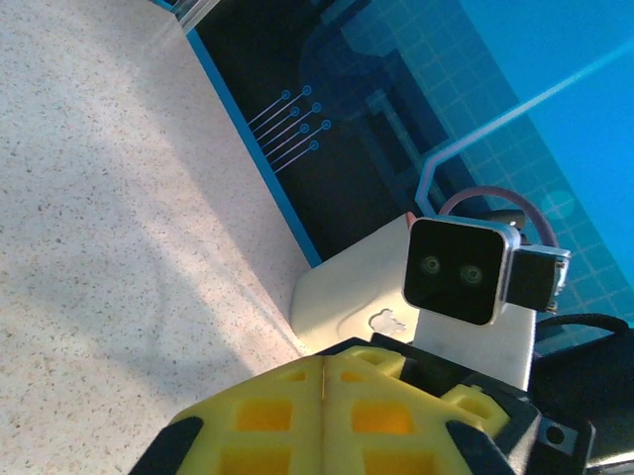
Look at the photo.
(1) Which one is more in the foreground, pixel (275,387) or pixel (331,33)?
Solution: pixel (275,387)
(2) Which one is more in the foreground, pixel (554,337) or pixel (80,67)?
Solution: pixel (80,67)
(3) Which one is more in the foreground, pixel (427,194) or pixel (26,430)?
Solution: pixel (26,430)
